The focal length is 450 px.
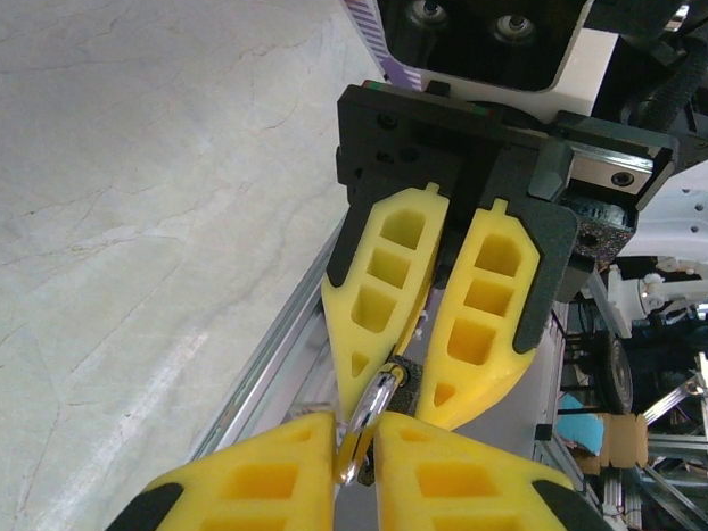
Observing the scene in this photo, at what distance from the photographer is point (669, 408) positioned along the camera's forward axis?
2904 millimetres

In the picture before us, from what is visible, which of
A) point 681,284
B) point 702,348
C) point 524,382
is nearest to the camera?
point 524,382

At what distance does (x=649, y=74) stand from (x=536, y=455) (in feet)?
2.30

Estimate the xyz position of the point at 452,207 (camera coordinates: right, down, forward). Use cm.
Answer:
(2.9, -1.7, 13.1)

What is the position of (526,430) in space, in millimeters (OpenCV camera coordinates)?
(277, 265, 715)

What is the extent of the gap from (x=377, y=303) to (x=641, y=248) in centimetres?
33.8

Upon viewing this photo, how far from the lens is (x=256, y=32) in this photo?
429mm

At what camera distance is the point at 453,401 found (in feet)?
0.36

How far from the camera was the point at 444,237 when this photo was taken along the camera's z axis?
134 mm

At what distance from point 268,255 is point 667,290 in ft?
3.78

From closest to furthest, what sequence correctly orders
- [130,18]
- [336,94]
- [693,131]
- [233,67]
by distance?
[693,131], [130,18], [233,67], [336,94]

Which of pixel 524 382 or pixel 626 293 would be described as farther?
pixel 626 293

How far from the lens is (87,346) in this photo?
0.27m

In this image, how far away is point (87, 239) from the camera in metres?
0.28

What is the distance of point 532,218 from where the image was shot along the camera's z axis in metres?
0.12

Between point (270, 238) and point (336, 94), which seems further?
point (336, 94)

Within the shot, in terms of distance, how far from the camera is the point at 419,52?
0.11 m

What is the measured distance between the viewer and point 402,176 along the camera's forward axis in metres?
0.13

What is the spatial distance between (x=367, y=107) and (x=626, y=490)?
10.994 feet

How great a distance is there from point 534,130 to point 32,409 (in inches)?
11.15

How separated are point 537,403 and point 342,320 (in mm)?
757

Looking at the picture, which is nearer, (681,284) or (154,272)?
(154,272)

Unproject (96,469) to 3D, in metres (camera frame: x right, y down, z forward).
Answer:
(-0.152, 0.120, 0.260)
